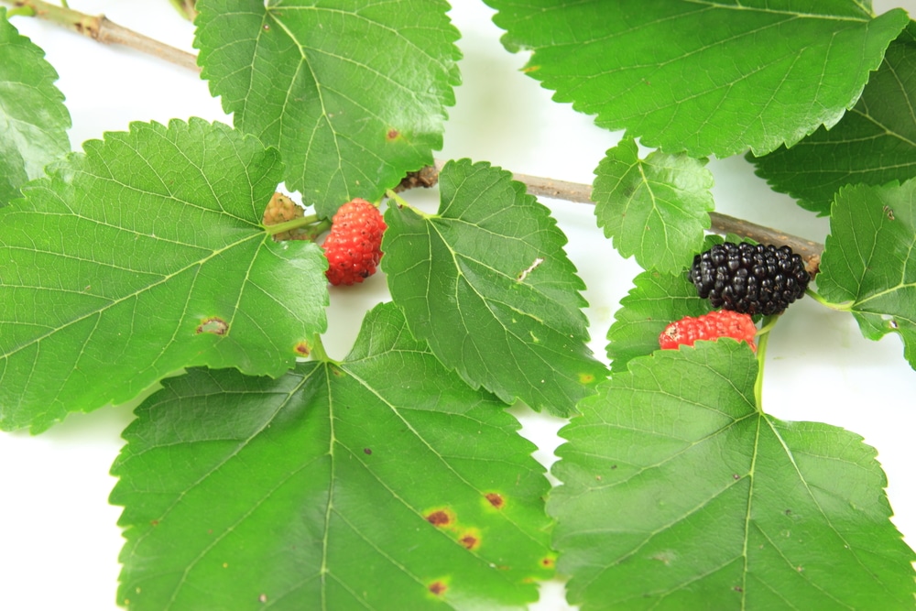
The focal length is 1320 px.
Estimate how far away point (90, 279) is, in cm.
22.8
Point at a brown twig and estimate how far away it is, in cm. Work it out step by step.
Location: (715, 218)
Endpoints: (438, 160), (823, 251)
Size in pixels = √((823 - 438)² + (251 - 160)²) = 396 px
True size ≈ 7.9 cm
Depth = focal length × true size / size in pixels = 1320 × 7.9 / 396 = 26.3 cm
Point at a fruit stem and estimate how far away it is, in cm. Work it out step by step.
Location: (762, 358)
Endpoints: (757, 409), (768, 316)
Size in pixels = √((768 - 757)² + (409 - 316)²) = 94 px
True size ≈ 1.7 cm
Depth = focal length × true size / size in pixels = 1320 × 1.7 / 94 = 23.9 cm
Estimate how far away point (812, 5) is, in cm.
25.4
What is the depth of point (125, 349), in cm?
22.4
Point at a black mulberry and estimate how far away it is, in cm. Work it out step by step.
Location: (749, 278)
Endpoints: (690, 273), (809, 280)
Size in pixels = √((809 - 690)² + (280 - 273)²) = 119 px
True size ≈ 2.2 cm
Depth = focal length × true size / size in pixels = 1320 × 2.2 / 119 = 24.4 cm
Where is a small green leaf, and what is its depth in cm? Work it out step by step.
Location: (494, 289)
Endpoints: (439, 178), (571, 410)
Size in pixels = √((571 - 439)² + (410 - 178)²) = 267 px
True size ≈ 4.9 cm
Depth = focal length × true size / size in pixels = 1320 × 4.9 / 267 = 24.2 cm
